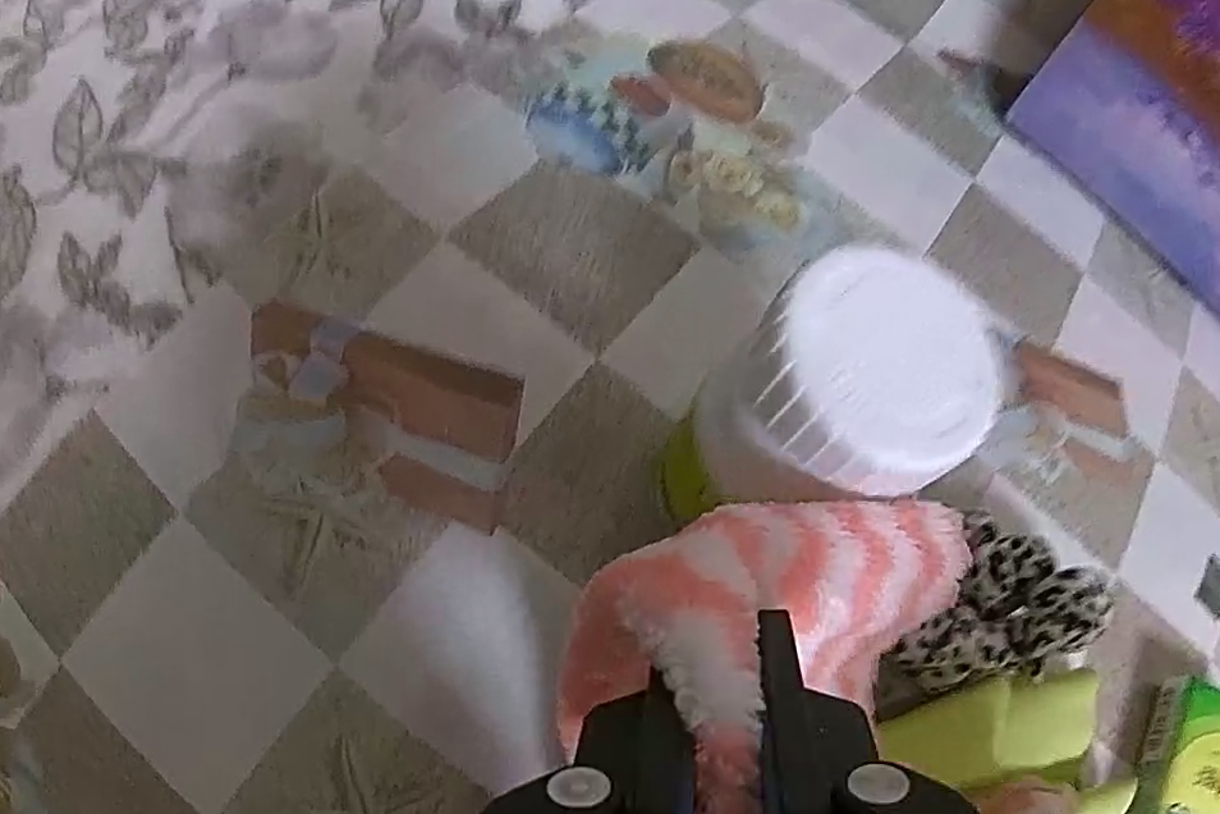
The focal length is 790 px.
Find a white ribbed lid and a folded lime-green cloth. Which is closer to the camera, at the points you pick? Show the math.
White ribbed lid: pixel (876, 374), depth ≈ 15.0 cm
Folded lime-green cloth: pixel (998, 726), depth ≈ 22.2 cm
Depths: 15.0 < 22.2
Closer to the camera: white ribbed lid
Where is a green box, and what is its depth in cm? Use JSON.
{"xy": [1209, 751], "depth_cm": 23.0}
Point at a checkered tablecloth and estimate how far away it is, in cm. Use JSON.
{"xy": [230, 579], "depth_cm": 19.2}
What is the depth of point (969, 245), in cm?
31.7
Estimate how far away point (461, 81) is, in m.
0.28
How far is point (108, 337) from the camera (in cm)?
20.3
